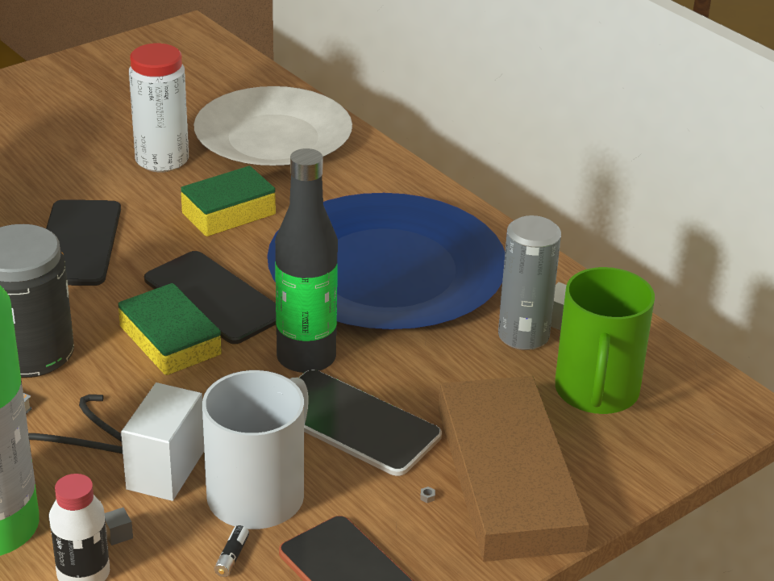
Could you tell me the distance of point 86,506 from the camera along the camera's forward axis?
1.295m

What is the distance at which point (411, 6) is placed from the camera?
2061 mm

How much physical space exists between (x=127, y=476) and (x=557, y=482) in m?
0.383

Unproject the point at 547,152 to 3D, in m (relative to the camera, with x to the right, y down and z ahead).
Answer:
(0.196, -0.169, 1.945)

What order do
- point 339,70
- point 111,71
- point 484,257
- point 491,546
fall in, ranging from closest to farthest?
point 491,546 < point 484,257 < point 111,71 < point 339,70

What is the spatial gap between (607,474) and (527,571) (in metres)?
0.150

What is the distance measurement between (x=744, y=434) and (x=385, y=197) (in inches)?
20.24

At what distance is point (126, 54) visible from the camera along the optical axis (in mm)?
2115

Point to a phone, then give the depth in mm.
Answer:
(85, 237), 1746 mm

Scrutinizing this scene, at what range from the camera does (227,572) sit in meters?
1.346

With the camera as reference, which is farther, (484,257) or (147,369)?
(484,257)

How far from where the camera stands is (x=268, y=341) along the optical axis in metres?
1.618

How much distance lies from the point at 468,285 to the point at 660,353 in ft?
0.711

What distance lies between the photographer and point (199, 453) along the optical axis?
4.813 feet

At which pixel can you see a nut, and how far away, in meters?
(427, 491), 1.440 meters

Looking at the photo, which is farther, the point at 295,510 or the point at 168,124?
the point at 168,124

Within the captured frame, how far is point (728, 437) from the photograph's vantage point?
59.78 inches

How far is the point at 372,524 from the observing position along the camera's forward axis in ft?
4.620

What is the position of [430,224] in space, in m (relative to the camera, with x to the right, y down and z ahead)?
(0.049, -0.074, 1.786)
